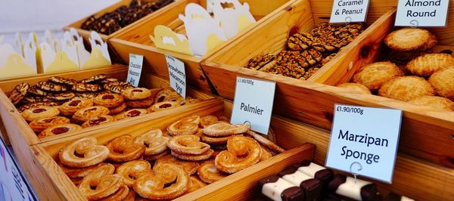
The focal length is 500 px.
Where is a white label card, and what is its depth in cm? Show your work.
Pixel: (365, 141)
Edges: (355, 106), (375, 178)
Span in pixels = √((375 - 355)² + (178 - 106)²) = 75 px
Real span ≈ 9.7 cm
Distance from the camera = focal length × real span / span in pixels = 500 × 9.7 / 75 = 64.7 cm
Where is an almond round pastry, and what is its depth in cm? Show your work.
Pixel: (406, 88)
Edges: (378, 90), (433, 88)
Span in pixels = √((433 - 378)² + (90 - 88)²) = 55 px
Real span ≈ 8.3 cm
Distance from the camera = focal length × real span / span in pixels = 500 × 8.3 / 55 = 75.5 cm
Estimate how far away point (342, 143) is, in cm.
66.0
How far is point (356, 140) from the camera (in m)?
0.650
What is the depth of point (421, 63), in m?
0.808
